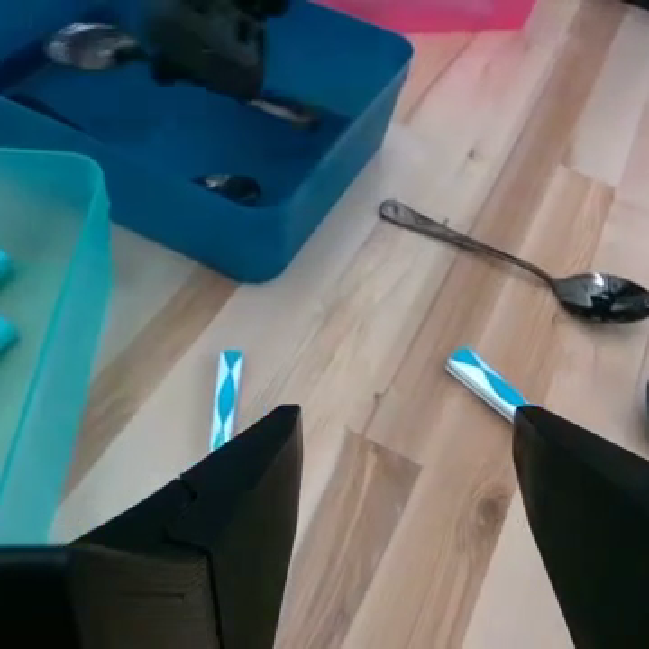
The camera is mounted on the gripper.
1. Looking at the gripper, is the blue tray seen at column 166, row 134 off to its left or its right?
left
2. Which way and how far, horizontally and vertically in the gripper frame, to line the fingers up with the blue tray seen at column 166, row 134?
0.136 m left, 0.046 m up
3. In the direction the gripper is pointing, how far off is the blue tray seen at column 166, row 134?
0.309 m
